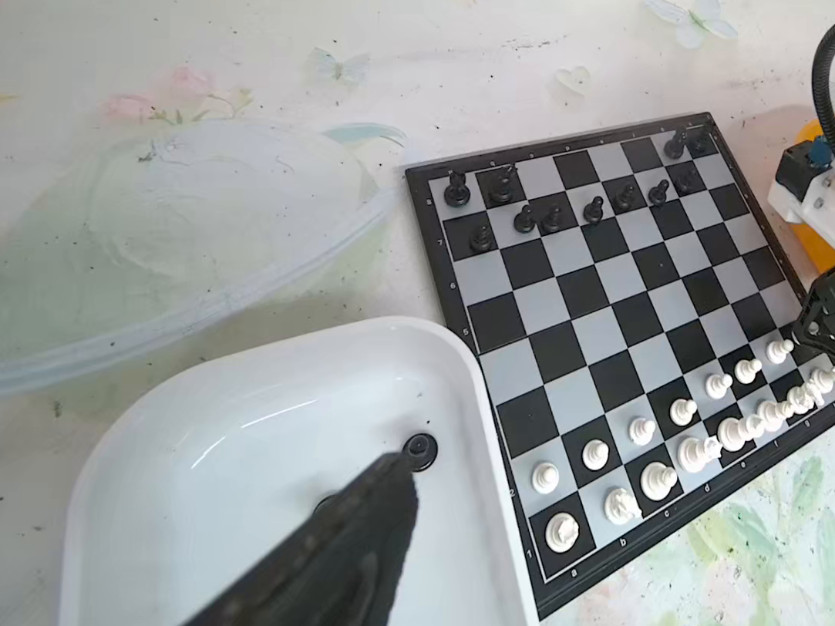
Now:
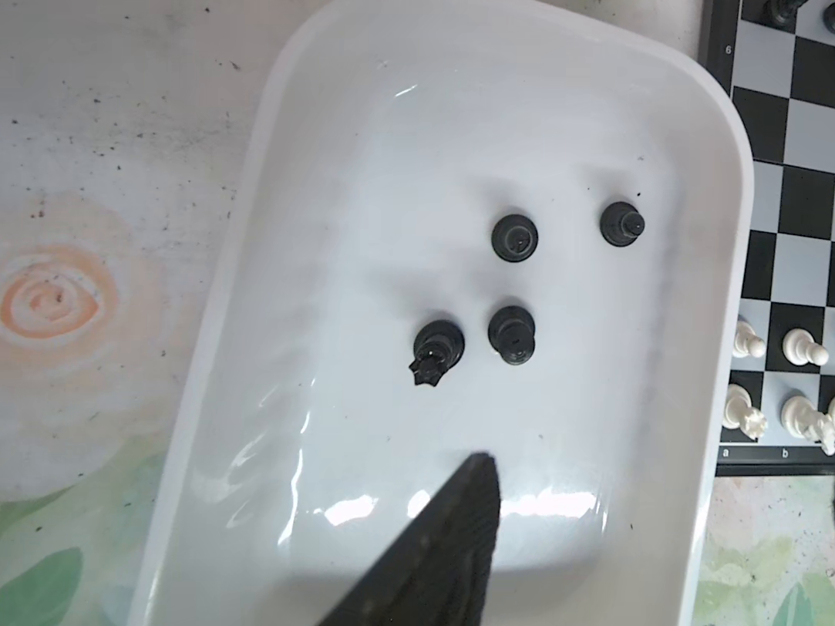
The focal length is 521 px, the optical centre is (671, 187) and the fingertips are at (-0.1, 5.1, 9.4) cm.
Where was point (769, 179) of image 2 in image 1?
[520, 352]
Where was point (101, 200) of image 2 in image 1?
out of view
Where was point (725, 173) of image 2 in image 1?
[465, 378]
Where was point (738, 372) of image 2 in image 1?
[555, 505]
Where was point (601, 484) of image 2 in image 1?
out of view
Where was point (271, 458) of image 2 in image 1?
out of view
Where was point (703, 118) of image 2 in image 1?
[439, 347]
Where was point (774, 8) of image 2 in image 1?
[475, 242]
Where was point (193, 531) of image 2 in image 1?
out of view
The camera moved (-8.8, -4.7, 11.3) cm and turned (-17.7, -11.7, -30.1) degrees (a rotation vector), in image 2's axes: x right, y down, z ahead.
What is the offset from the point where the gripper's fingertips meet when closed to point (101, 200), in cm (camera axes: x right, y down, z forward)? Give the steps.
In image 1: out of view, so can't triangulate
Estimated depth ≈ 19.2 cm
Right of the camera = (x − centre x) × depth ÷ focal length = (101 − 671) × 19.2 ÷ 521 = -21.0 cm
Down from the camera = (y − centre y) × depth ÷ focal length = (200 − 187) × 19.2 ÷ 521 = 0.5 cm
From the fingertips = (right, down, depth) − fingertips = (-21.0, 0.5, 19.2) − (-0.1, 5.1, 9.4) = (-20.9, -4.6, 9.8) cm
If I closed now, would that point be between the fingertips? no
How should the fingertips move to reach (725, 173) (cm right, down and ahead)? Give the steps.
In image 1: (465, 378)
Lens distortion: small
Without the rotation = (465, 378) rotated by (17.7, 11.7, 30.1) degrees = (560, 120)
Disparity in x = 560 − 725 = -165 px
Pixels from centre = 560 − 671 = -111 px
Depth = (focal length × move right − pixels from centre × move ahead) ÷ disparity = (521 × (-8.8) − (-111) × 11.3) ÷ (-165) = (-4584.8 − (-1254.3)) ÷ (-165) = -3330.5 ÷ (-165) = 20.2 cm
Right of the camera = (x − centre x) × depth ÷ focal length = (725 − 671) × 20.2 ÷ 521 = 2.1 cm
Down from the camera = (y − centre y) × depth ÷ focal length = (173 − 187) × 20.2 ÷ 521 = -0.5 cm
From the fingertips = (right, down, depth) − fingertips = (2.1, -0.5, 20.2) − (-0.1, 5.1, 9.4) = (2.2, -5.6, 10.8) cm
If I closed now, would that point be between the fingertips? no
